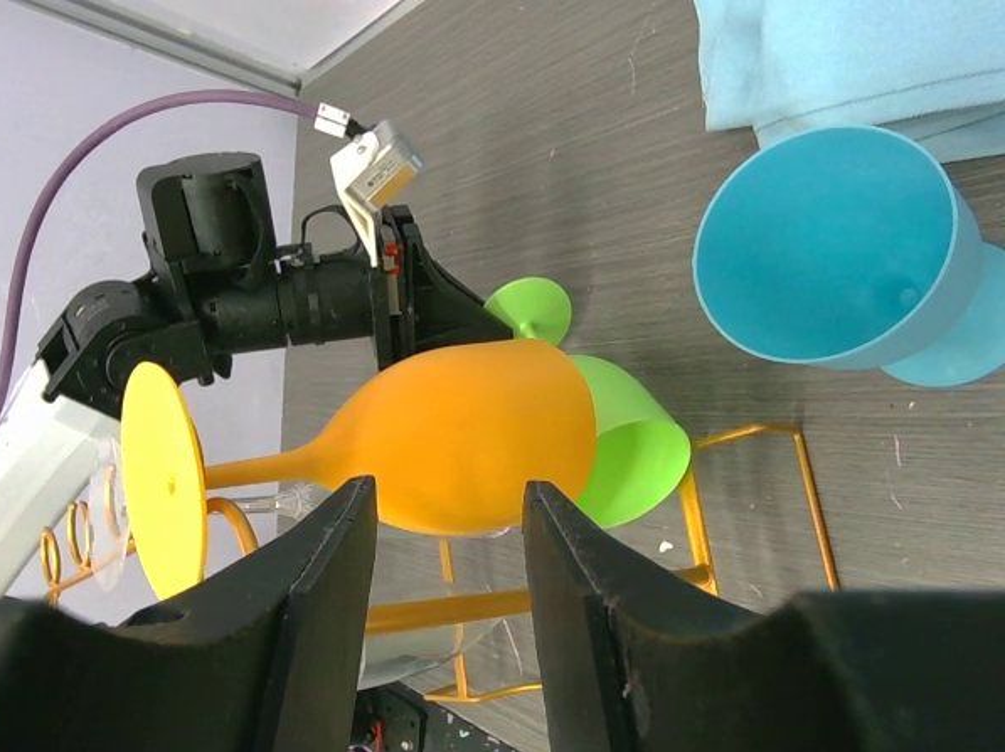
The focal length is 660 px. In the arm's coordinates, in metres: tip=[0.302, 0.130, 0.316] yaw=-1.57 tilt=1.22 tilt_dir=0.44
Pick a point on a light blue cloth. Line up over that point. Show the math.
Light blue cloth: at (913, 68)
Where the gripper would land: (890, 497)
Offset right in the image ~ 0.044 m
Offset up in the image ~ 0.196 m
Image right, in the arm's axes = (cos(yaw), sin(yaw)) = (cos(-1.57), sin(-1.57)) = (0.001, -1.000)
Image up, in the arm's axes = (-sin(yaw), cos(yaw)) = (1.000, 0.001)
Move = offset right * image right + offset up * image up = 0.044 * (0.001, -1.000) + 0.196 * (1.000, 0.001) = (0.196, -0.044) m
Goal = tip + move = (0.302, 0.130) + (0.196, -0.044) = (0.498, 0.086) m
Length of the move = sqrt(0.196**2 + (-0.044)**2) = 0.201 m
Lined up before moving (within 0.02 m)? 0.201 >= 0.02, so no
